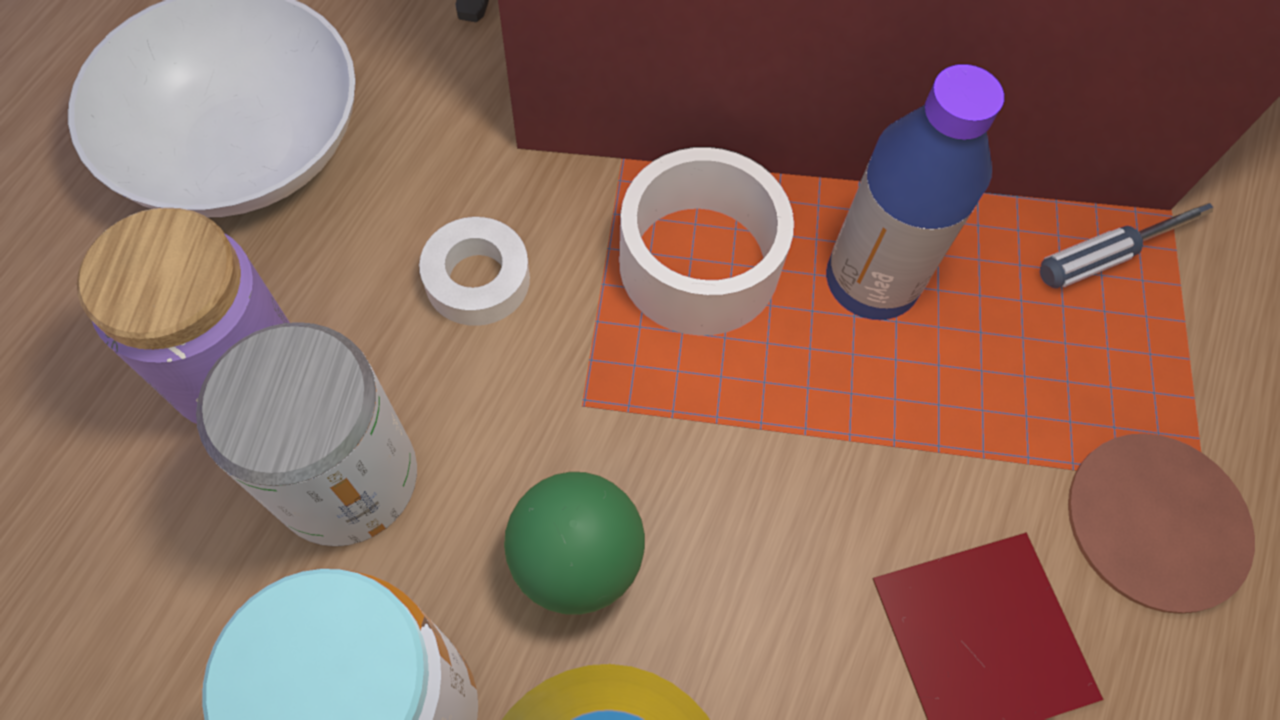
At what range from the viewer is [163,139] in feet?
1.92

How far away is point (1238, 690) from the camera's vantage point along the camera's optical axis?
479mm

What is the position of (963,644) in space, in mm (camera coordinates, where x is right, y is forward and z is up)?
(159, 481, -140)

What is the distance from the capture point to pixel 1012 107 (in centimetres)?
52.4

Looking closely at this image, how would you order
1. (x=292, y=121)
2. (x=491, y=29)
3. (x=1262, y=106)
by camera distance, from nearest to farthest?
(x=1262, y=106) < (x=292, y=121) < (x=491, y=29)

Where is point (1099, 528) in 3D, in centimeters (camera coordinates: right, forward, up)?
(23.8, 50.6, -8.7)

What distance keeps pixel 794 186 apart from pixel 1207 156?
229 millimetres

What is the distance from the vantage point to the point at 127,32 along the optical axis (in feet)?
1.87

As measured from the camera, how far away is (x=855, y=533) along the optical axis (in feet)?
1.66

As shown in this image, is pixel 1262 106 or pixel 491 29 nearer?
pixel 1262 106

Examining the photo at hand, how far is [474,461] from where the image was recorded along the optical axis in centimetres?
51.4

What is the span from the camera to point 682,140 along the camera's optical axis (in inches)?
22.63

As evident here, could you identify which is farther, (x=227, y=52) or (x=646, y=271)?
(x=227, y=52)

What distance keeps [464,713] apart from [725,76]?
34.2 centimetres

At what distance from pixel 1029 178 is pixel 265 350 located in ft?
1.43

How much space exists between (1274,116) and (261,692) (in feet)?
2.20

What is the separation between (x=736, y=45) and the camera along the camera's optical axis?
1.642 feet
